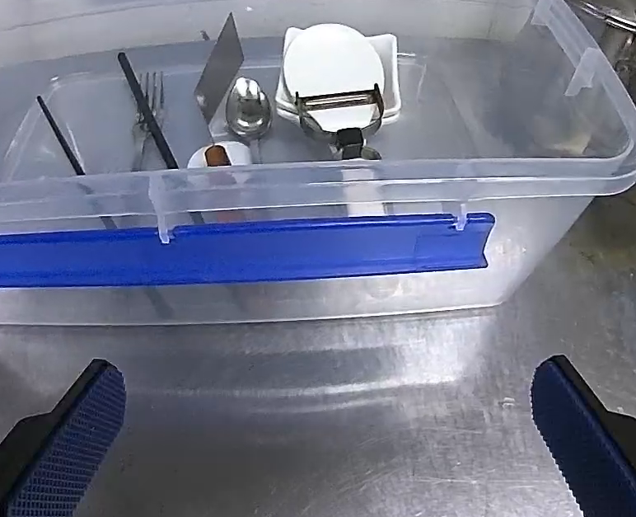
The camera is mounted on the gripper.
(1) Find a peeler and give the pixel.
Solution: (340, 110)
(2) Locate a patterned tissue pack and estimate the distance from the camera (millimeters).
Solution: I can't see the patterned tissue pack here.
